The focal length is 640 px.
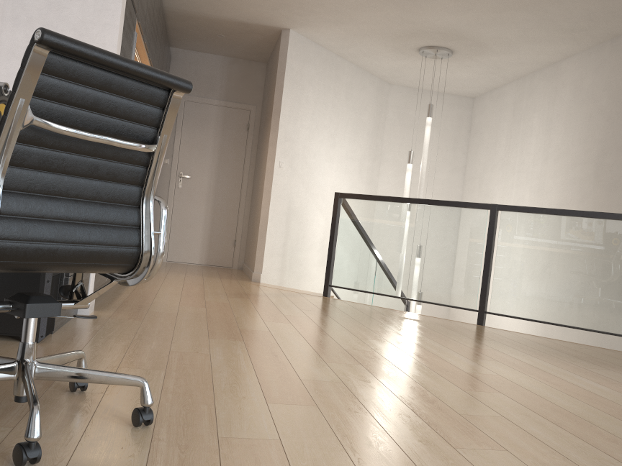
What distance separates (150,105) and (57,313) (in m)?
0.62

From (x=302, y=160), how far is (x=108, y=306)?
3.60 m

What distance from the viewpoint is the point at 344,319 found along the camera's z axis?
4603mm

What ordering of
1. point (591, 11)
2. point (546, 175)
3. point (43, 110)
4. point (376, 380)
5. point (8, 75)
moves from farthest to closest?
point (546, 175)
point (591, 11)
point (8, 75)
point (376, 380)
point (43, 110)

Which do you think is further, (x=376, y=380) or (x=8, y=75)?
(x=8, y=75)

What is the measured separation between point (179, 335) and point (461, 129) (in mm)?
6464

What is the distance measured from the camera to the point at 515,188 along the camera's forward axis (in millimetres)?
7356

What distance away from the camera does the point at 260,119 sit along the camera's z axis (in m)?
8.22

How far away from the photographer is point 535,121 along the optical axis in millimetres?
7058

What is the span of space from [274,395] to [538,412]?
1.06 meters

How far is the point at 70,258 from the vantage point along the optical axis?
5.52 ft

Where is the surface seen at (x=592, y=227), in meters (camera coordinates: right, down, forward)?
(2.13, -0.04, 4.76)

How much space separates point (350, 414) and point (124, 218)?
1.01 metres

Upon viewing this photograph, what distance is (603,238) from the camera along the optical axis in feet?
15.5

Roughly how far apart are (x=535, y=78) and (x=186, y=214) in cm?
451

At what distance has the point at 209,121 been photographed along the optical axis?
26.9 feet

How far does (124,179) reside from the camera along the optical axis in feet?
5.86

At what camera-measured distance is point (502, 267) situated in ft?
16.8

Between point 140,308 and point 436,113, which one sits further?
point 436,113

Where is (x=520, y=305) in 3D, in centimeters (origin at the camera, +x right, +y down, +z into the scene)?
(167, 58, 503)

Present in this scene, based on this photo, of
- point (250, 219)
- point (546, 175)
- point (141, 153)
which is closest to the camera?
point (141, 153)

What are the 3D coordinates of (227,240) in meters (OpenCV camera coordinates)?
(-1.08, 0.10, 8.28)

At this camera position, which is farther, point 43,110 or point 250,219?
point 250,219
